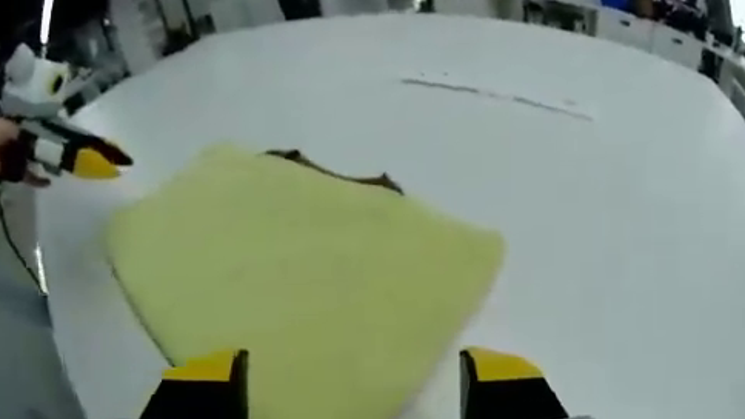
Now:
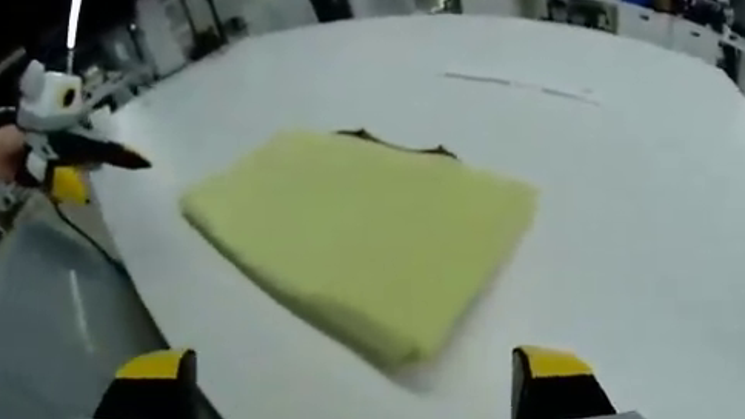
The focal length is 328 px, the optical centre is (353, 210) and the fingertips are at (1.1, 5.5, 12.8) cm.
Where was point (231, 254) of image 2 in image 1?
[134, 303]
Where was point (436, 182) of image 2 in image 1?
[373, 225]
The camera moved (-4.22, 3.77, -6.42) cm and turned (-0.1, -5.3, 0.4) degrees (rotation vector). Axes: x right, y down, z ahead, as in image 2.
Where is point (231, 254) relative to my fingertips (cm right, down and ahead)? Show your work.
Same point in image 1: (134, 303)
Lens distortion: too large to triangulate
Estimated depth ≈ 30.3 cm
Right of the camera ≈ -11.9 cm
Down from the camera ≈ 4.3 cm
From the fingertips = (right, down, depth) - fingertips = (-11.9, 4.3, 30.3) - (1.1, 5.5, 12.8) = (-13.0, -1.2, 17.5) cm
Between the fingers? no
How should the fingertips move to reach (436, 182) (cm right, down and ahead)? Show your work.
Same point in image 1: (373, 225)
Lens distortion: small
Corrected for the turn = (373, 225) rotated by (0.1, 5.3, -0.4) degrees = (404, 224)
Parallax in y = 224 - 182 = 42 px
Pixels from centre = 224 - 210 = 14 px
Depth = (focal length × move down - pixels from centre × move ahead) / parallax = (328 × 3.77 - 14 × (-6.42)) / 42 = (1236.56 - (-89.88)) / 42 = 1326.44 / 42 = 31.6 cm
Right of the camera ≈ 8.2 cm
Down from the camera ≈ -2.8 cm
From the fingertips = (right, down, depth) - fingertips = (8.2, -2.8, 31.6) - (1.1, 5.5, 12.8) = (7.1, -8.3, 18.8) cm
Between the fingers? no
